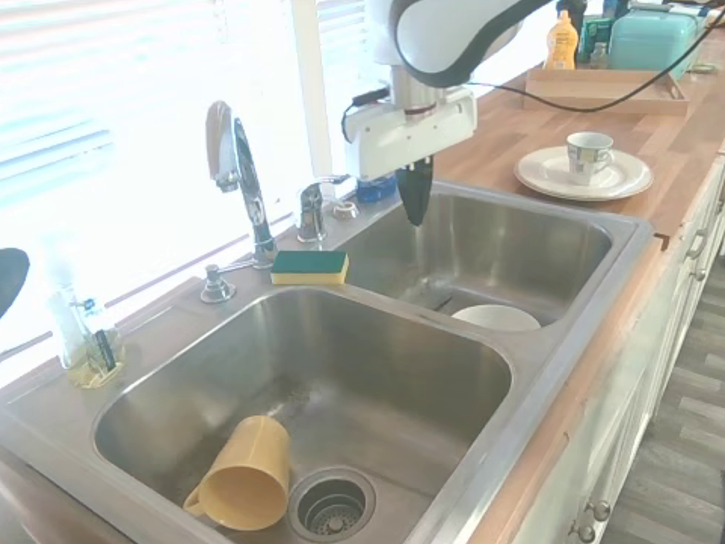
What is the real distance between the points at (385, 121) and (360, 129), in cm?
3.6
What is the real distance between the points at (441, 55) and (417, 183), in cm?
24.6
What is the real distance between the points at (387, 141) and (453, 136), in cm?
11.2
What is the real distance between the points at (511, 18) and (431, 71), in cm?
8.6
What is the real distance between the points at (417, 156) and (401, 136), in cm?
4.1
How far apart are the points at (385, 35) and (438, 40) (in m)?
0.138
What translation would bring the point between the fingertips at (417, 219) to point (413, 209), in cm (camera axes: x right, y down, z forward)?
-0.6, -1.1, -2.4
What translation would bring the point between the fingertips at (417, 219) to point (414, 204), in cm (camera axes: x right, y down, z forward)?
-0.4, -1.6, -3.2
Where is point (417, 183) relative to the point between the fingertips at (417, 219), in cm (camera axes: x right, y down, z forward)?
0.0, -4.2, -4.4
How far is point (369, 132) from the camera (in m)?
0.682
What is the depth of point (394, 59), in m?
0.661
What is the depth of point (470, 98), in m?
0.763
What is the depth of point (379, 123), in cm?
68.7
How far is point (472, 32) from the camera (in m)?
0.530
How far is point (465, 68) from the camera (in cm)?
55.6
